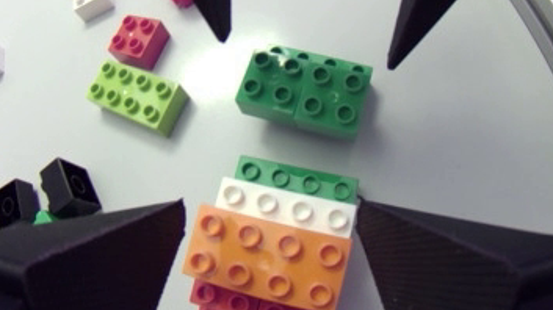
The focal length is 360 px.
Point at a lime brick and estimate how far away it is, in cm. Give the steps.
Position in the image: (137, 94)
Endpoints: (127, 118), (148, 71)
Apparent span = sqrt((148 - 127)**2 + (118 - 71)**2) = 51 px
Physical span ~ 3.2 cm
Depth = focal length * physical span / apparent span = 360 * 3.2 / 51 = 22.6 cm
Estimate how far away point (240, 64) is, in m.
0.23
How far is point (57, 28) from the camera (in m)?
0.27
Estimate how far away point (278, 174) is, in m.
0.18
